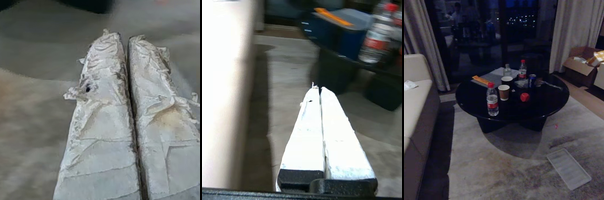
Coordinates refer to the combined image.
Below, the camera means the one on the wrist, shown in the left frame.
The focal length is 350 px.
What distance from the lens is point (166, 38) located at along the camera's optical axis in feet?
3.376

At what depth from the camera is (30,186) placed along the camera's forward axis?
2.596ft

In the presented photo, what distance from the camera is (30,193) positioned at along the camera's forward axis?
78.1cm

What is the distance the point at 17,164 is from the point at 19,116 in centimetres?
13.8

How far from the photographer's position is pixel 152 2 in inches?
44.81

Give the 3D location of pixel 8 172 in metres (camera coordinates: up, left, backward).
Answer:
(-0.166, 0.215, -0.819)

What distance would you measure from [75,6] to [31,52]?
0.245m

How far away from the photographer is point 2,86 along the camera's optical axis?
982mm

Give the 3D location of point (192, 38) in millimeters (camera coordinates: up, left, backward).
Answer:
(182, -275, -1016)

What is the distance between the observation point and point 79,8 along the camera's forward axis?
1.164 metres

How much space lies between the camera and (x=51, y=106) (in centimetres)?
92.1

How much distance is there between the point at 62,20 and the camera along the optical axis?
1.135 meters

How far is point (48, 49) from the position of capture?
1.057 meters

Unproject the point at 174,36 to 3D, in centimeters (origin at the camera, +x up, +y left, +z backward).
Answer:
(19.3, -22.3, -103.1)
